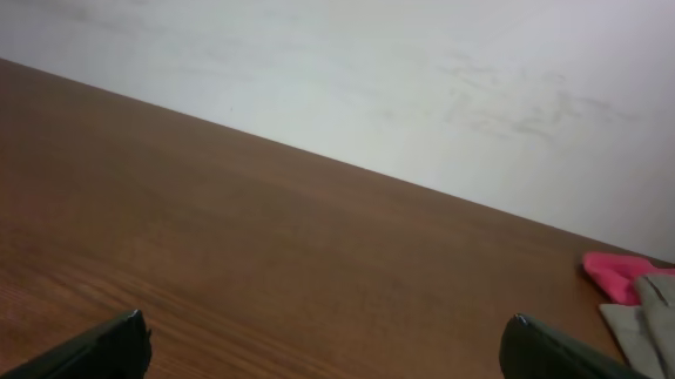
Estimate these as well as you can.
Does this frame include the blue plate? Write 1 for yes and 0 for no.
0
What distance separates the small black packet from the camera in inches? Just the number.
Can't see any small black packet
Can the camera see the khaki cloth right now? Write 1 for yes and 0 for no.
1
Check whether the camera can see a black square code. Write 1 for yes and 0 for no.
0
